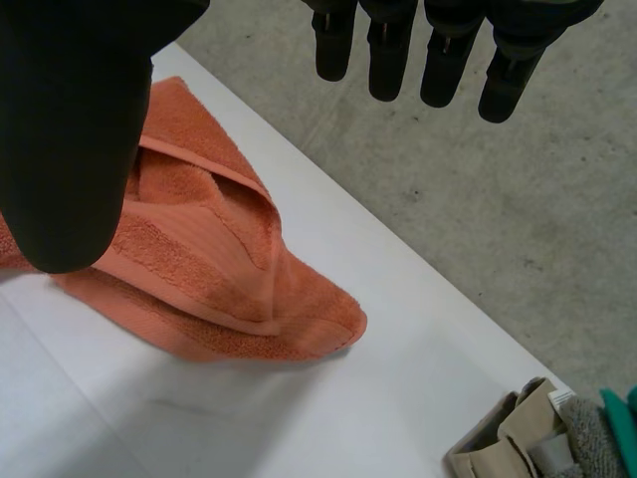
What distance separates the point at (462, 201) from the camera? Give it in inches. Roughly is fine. 24
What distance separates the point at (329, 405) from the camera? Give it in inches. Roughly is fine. 12
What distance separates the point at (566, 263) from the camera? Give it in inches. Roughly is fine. 23
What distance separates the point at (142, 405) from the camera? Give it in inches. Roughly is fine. 9
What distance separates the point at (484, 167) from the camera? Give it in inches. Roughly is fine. 23
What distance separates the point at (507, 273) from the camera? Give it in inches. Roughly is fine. 24
